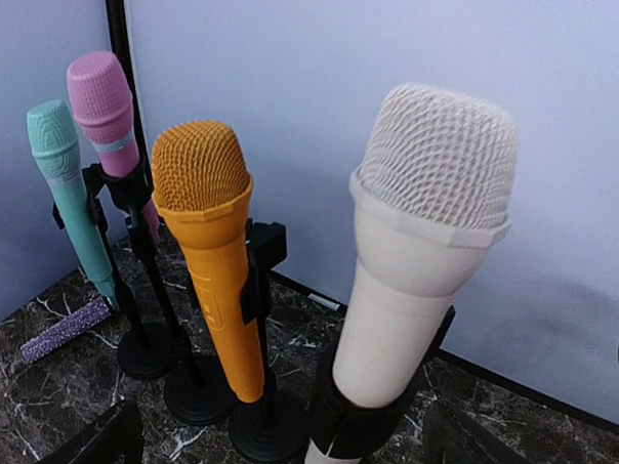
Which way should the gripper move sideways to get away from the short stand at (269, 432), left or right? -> Right.
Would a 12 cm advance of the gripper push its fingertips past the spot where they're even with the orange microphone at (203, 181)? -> Yes.
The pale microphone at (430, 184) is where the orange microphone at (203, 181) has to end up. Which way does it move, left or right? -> Right.
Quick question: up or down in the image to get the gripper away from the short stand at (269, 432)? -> Up.
